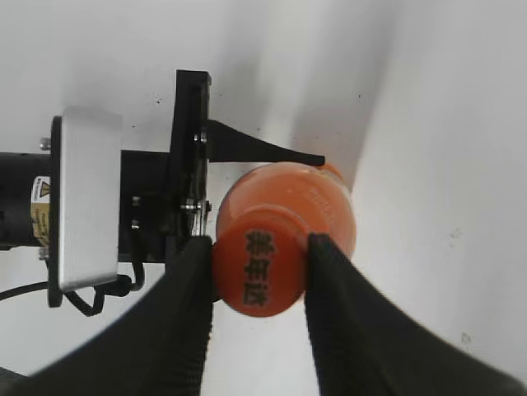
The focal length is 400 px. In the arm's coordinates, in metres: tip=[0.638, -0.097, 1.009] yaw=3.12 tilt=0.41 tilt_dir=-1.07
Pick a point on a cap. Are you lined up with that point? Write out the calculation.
Cap: pixel (259, 271)
Spot straight below the gripper: (261, 267)
Error right in the image ≈ 0.001 m
Error up in the image ≈ 0.001 m
Image right, in the arm's axes = (cos(yaw), sin(yaw)) = (cos(3.12), sin(3.12)) = (-1.000, 0.022)
Image up, in the arm's axes = (-sin(yaw), cos(yaw)) = (-0.022, -1.000)
Move = error right × image right + error up × image up = 0.001 × (-1.000, 0.022) + 0.001 × (-0.022, -1.000) = (-0.001, -0.001) m
Goal = tip + move = (0.638, -0.097) + (-0.001, -0.001) = (0.637, -0.098) m
Length of the move = √((-0.001)² + (-0.001)²) = 0.001 m
Lined up (within 0.02 m)? 0.001 < 0.02, so yes
